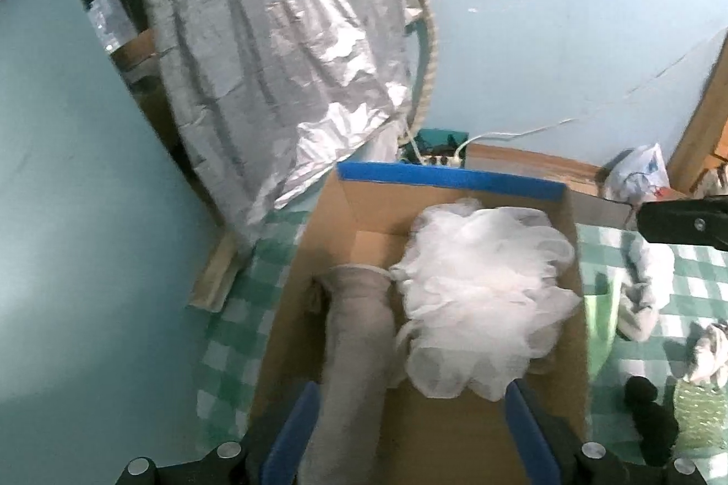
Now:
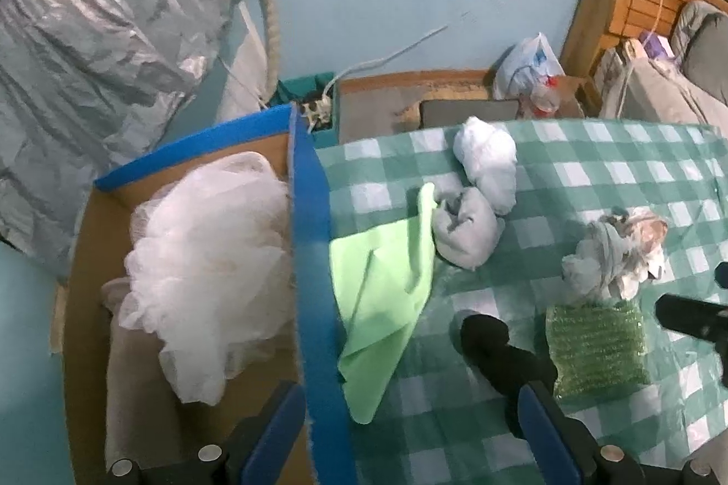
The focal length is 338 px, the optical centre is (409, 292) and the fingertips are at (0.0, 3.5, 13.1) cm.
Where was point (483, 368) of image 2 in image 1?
[636, 416]
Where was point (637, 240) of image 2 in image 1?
out of view
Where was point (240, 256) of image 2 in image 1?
[547, 291]
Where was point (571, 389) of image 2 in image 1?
[682, 442]
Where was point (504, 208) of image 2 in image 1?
[661, 304]
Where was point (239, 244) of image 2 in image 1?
[541, 280]
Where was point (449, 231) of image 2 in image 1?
[633, 312]
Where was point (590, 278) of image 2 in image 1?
[706, 366]
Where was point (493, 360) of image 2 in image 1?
[646, 411]
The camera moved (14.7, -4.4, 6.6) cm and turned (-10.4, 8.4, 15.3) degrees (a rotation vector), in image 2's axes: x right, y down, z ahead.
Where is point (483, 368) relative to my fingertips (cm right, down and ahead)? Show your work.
Match in image 1: (636, 416)
Lens distortion: too large to triangulate
Estimated depth ≈ 23.9 cm
Right of the camera ≈ 5.4 cm
Down from the camera ≈ 5.5 cm
Offset = (right, down, depth) - fingertips = (5.4, 5.5, 23.9) - (0.0, 3.5, 13.1) = (5.4, 2.0, 10.8) cm
Between the fingers? no
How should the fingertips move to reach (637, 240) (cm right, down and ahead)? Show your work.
Match in image 1: out of view, so can't triangulate
Estimated depth ≈ 24.8 cm
Right of the camera ≈ 20.2 cm
Down from the camera ≈ -4.6 cm
Offset = (right, down, depth) - fingertips = (20.2, -4.6, 24.8) - (0.0, 3.5, 13.1) = (20.2, -8.1, 11.7) cm
Between the fingers? no
